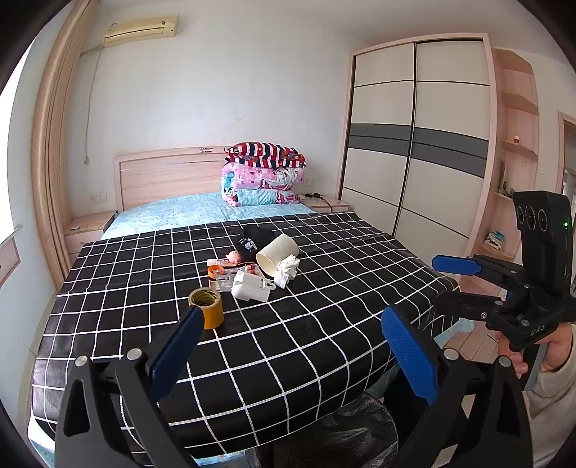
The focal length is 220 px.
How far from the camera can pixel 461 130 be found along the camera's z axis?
114.6 centimetres

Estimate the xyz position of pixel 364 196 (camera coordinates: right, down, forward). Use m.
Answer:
(0.754, -0.526, 2.218)

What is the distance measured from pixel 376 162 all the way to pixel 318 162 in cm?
62.0

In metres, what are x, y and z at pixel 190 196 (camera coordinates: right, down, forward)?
(-0.929, -0.449, 1.824)

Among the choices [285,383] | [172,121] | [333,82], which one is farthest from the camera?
[333,82]

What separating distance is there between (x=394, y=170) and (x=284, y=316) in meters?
1.954

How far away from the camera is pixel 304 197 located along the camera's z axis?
2.214 metres

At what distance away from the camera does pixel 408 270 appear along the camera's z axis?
0.469 m

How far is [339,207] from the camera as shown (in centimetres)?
220.8

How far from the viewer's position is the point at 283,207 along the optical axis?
69.49 inches

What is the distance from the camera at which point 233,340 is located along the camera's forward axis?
0.262 meters

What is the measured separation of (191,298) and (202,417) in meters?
0.157

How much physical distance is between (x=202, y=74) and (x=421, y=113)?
192.6 centimetres

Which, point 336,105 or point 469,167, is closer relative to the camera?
point 469,167

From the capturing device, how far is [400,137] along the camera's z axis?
5.492 ft

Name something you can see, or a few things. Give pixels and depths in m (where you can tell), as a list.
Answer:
- black checked cover (288, 342): 0.270 m
- white paper roll (276, 252): 0.412 m
- crumpled tissue (287, 268): 0.377 m
- black-lined bin (346, 432)
- yellow tape roll (206, 302)
- wardrobe (414, 137): 1.546 m

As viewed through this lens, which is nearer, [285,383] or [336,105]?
[285,383]

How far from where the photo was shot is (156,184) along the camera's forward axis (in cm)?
164.5
